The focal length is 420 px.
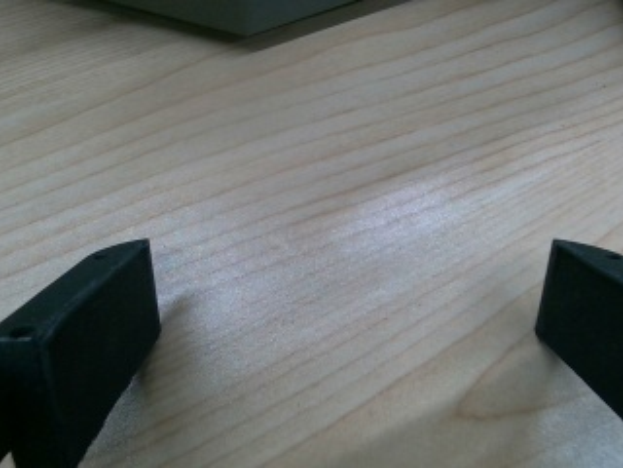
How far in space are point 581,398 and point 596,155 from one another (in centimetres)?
7.1

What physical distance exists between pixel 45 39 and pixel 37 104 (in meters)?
0.03

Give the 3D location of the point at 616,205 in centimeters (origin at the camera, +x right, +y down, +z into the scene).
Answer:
(8.4, -0.8, 11.7)

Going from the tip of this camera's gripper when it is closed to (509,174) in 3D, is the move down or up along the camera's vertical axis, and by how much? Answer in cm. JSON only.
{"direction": "up", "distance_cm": 2.3}

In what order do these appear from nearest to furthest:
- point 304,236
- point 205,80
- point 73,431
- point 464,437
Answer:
point 73,431
point 464,437
point 304,236
point 205,80

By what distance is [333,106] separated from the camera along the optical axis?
0.433 ft

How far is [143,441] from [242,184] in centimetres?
6.7

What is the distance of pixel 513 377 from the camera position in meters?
0.10

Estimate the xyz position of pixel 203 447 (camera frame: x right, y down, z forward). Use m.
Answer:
(-0.023, 0.045, 0.088)

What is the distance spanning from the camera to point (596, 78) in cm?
13.9

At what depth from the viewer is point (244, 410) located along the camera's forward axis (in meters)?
0.09

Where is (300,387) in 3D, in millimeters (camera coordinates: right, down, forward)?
(-2, 34, 94)

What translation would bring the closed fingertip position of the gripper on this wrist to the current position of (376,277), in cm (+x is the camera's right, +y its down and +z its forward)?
(0.8, 0.5, -0.6)

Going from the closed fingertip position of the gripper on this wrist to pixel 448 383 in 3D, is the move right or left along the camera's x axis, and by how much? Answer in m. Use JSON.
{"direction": "right", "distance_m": 0.023}

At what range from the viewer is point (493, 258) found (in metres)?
0.11

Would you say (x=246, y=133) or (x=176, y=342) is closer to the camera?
(x=176, y=342)

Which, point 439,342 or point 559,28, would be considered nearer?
point 439,342

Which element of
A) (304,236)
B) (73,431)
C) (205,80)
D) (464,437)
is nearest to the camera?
(73,431)

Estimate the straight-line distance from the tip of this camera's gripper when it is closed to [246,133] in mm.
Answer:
48

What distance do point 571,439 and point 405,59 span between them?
4.61 inches

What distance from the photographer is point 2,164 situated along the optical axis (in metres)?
0.12

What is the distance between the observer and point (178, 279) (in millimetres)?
105

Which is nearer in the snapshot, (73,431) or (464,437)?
(73,431)

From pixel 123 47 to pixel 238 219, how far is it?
81 millimetres

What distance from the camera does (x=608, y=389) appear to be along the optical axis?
0.235 feet

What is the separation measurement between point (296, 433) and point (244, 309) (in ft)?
0.10

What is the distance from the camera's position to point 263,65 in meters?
0.14
